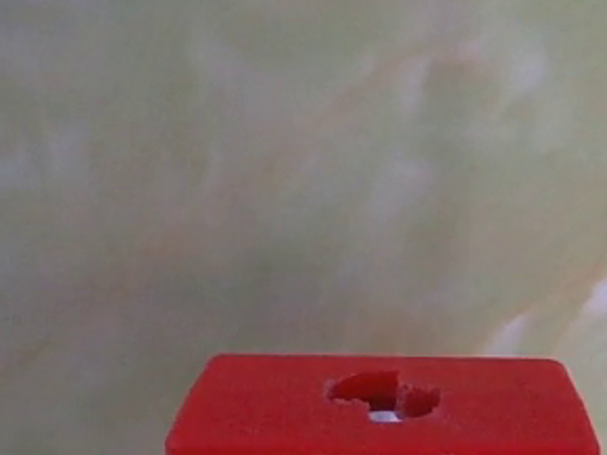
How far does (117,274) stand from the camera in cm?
12.0

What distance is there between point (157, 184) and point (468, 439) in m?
0.066

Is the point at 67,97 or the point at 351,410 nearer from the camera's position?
the point at 351,410

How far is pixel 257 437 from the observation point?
0.071m

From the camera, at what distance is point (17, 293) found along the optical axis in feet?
0.396

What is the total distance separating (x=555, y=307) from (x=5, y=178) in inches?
3.20

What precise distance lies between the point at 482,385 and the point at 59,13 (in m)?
0.081

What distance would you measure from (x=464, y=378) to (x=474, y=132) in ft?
0.154

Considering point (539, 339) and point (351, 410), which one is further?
point (539, 339)

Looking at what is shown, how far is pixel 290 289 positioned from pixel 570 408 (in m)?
0.052

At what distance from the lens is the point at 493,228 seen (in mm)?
117

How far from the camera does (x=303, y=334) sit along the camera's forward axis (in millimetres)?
118

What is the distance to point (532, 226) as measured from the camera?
117mm

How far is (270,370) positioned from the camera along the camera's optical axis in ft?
0.278

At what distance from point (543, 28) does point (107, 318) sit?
75 mm

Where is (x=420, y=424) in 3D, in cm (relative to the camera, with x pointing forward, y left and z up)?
(7.3, -1.1, -1.8)

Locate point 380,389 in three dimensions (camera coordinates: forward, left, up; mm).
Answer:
(82, -8, -16)

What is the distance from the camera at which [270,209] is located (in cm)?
11.9

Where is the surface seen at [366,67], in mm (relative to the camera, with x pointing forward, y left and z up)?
(118, -9, 23)

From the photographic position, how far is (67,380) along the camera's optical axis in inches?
4.73

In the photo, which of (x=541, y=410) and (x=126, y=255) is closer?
(x=541, y=410)
